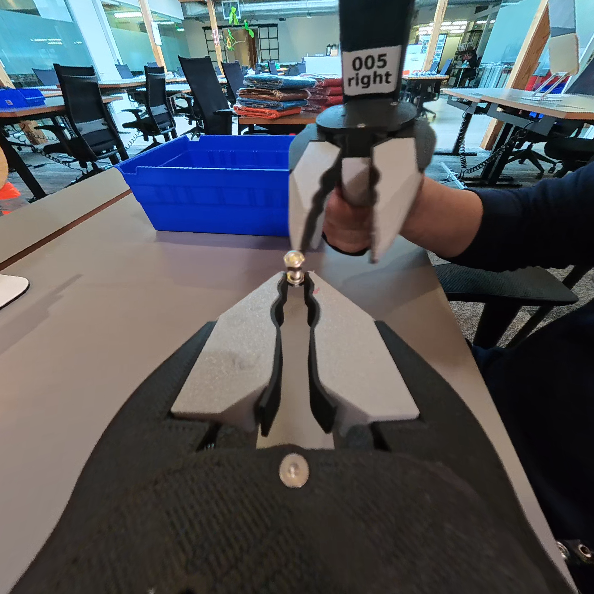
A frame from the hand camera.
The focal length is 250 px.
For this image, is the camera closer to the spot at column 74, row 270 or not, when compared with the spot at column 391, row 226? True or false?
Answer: False
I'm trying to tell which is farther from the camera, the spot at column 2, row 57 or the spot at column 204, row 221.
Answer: The spot at column 2, row 57 is more distant.
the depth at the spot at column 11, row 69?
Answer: Estimated at 439.9 centimeters.
